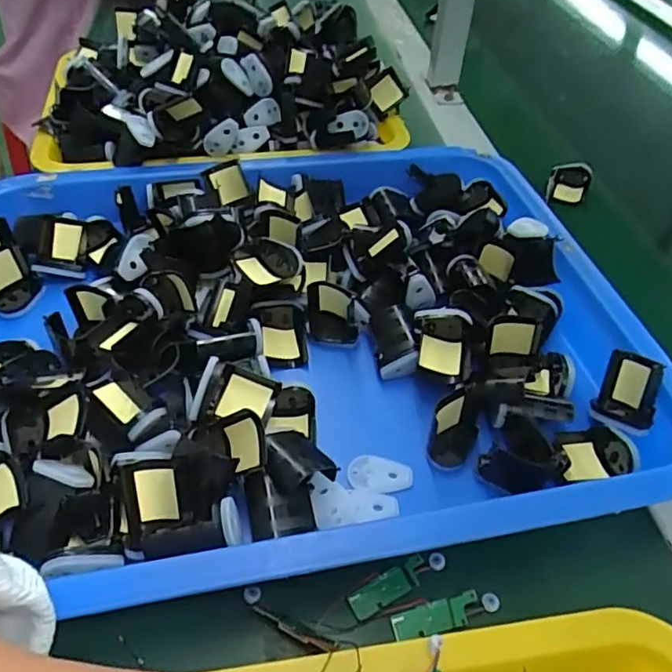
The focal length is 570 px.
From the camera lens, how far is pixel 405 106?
0.650 meters

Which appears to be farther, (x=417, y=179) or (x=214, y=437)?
(x=417, y=179)

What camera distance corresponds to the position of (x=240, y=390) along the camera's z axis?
326mm

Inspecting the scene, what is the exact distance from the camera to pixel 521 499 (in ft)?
0.891

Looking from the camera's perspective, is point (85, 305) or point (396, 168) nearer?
point (85, 305)

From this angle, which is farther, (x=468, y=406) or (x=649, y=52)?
(x=649, y=52)

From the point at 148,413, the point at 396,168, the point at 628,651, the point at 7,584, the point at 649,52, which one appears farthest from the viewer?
the point at 649,52

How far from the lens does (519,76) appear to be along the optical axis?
1.459 m

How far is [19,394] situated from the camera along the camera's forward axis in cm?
30.9

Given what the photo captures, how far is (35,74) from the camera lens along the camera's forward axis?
1.008 metres

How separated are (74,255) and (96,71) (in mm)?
210

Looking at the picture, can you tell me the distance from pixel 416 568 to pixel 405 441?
3.10 inches

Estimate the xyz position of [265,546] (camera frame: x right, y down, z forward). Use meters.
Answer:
(-0.031, 0.093, 0.251)

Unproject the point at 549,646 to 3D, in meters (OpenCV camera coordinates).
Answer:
(0.089, 0.130, 0.238)

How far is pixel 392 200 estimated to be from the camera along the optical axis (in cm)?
47.9

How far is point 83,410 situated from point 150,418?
38 millimetres

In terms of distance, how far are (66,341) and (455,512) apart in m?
0.237

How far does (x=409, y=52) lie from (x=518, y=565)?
683mm

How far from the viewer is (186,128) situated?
0.474 m

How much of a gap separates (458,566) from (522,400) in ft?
0.317

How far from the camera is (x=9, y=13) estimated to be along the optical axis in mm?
924

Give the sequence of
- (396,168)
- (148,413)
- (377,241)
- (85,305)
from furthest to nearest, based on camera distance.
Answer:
(396,168) > (377,241) > (85,305) > (148,413)

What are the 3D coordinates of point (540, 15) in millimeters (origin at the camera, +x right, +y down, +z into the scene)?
(460, -720, 1274)
